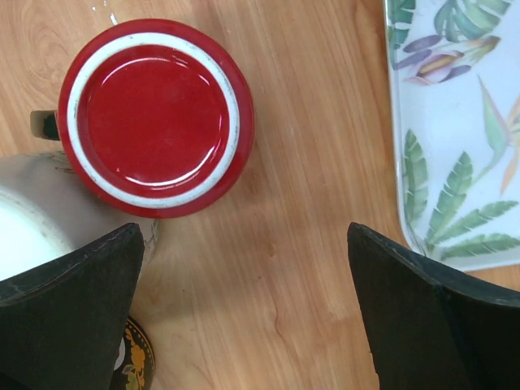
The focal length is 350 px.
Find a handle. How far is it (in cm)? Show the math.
Location: (42, 118)
Edge pixels: (45, 110), (45, 139)
Span in pixels = 139 − 110 = 29 px
Real span ≈ 1.7 cm
Distance from the camera = focal length × real span ÷ span in pixels = 350 × 1.7 ÷ 29 = 20.5 cm
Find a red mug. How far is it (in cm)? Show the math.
Location: (149, 123)
Edge pixels: (84, 47), (228, 189)
Span in pixels = √((228 − 84)² + (189 − 47)²) = 202 px
Real span ≈ 7.9 cm
Distance from the camera = focal length × real span ÷ span in pixels = 350 × 7.9 ÷ 202 = 13.7 cm
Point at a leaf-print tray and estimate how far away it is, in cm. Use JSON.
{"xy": [491, 57], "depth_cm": 21.3}
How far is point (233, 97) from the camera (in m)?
0.138
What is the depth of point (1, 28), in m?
0.209
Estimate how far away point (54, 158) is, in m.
0.174
